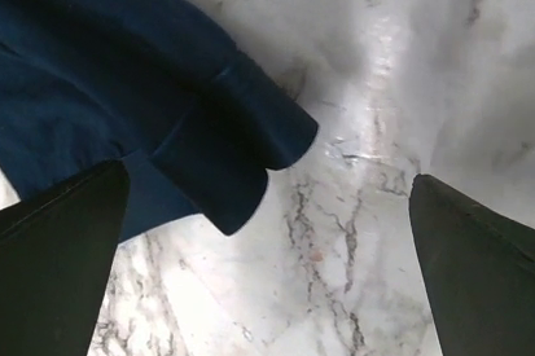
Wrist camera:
How far should I advance the hand so its fingertips are level with the fabric at (x=75, y=65)?
Options: 3.6 centimetres | 7.8 centimetres
Answer: 3.6 centimetres
Relative to the gripper, how far over to the left or right is the fabric at (x=75, y=65)?
Options: 5.8 centimetres right | 5.8 centimetres left
Answer: 5.8 centimetres left
